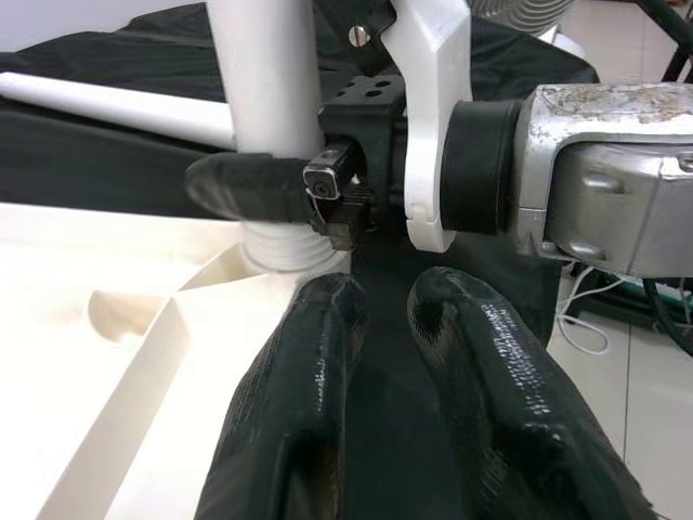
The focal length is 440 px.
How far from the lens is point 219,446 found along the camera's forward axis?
62 mm

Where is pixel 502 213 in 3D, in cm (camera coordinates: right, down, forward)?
(4.7, -1.5, 13.8)

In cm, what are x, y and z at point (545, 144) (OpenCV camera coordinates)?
(5.2, -3.2, 11.8)

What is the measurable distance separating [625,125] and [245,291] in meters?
0.151

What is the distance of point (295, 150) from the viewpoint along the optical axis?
165mm

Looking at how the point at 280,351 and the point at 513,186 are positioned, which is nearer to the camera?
the point at 280,351

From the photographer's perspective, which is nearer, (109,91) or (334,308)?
(334,308)

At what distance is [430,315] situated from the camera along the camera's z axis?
3.45 inches

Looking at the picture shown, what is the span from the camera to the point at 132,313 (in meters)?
0.206

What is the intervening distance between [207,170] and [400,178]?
8.0 centimetres

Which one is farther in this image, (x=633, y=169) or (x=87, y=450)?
(x=87, y=450)

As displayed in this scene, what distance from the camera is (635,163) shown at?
0.349 feet

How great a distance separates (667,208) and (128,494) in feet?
0.616

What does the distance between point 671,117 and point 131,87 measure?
0.437 meters

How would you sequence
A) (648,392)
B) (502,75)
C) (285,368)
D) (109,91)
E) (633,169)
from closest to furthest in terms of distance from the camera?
(285,368), (633,169), (109,91), (502,75), (648,392)

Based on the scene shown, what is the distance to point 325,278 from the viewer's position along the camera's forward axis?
9.5 cm

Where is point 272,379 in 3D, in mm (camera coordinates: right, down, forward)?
(-11, 17, 63)

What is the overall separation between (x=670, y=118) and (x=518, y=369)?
87 millimetres

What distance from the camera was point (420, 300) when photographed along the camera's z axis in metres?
0.093

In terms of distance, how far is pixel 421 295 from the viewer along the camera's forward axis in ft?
0.304

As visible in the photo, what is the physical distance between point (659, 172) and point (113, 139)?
0.351 metres

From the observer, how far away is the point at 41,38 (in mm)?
485

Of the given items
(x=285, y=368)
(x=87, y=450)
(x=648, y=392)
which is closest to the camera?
(x=285, y=368)
